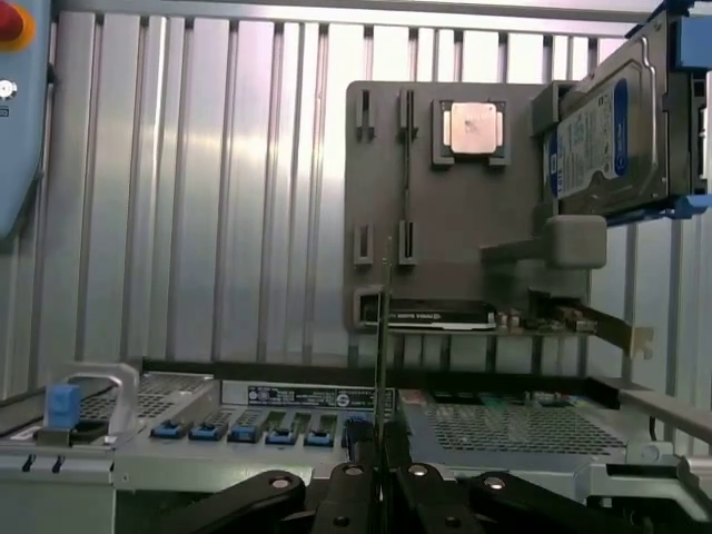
What is the depth value of the spot at 72,348, in mm? Roughly is fine. Answer in JSON. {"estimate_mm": 371}
distance camera the spot at 205,179
[mm] Roughly is fine. Answer in JSON. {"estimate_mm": 379}
The spot at 175,438 — depth, in mm? Roughly is fine. Answer in JSON. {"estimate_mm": 231}
